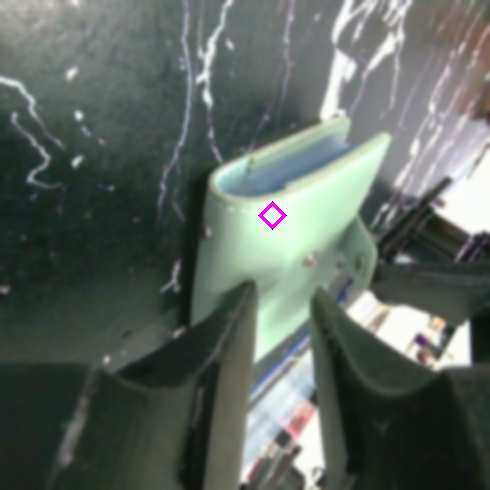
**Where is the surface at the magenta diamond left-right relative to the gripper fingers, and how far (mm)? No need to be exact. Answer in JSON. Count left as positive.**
{"left_mm": 2}

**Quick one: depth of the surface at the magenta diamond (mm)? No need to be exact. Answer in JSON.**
{"result_mm": 117}

